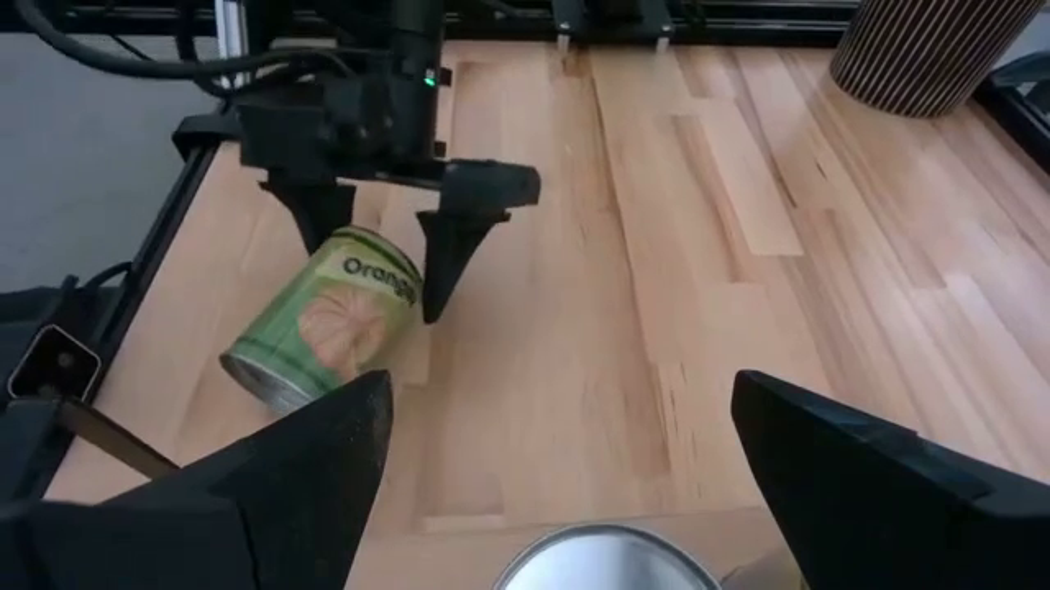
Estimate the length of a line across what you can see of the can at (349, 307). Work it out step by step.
True size ≈ 10.7 cm
Opposite edges: (265, 400), (401, 251)
Apparent size = sqrt((401 - 265)^2 + (400 - 251)^2) = 202 px
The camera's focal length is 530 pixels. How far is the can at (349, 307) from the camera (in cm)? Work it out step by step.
Depth = focal length * true size / apparent size = 530 * 10.7 / 202 = 28.1 cm
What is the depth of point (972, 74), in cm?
47.7
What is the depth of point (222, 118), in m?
0.462
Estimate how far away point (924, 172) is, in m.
0.461
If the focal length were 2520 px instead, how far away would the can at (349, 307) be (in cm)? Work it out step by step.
Depth = focal length * true size / apparent size = 2520 * 10.7 / 202 = 133.5 cm
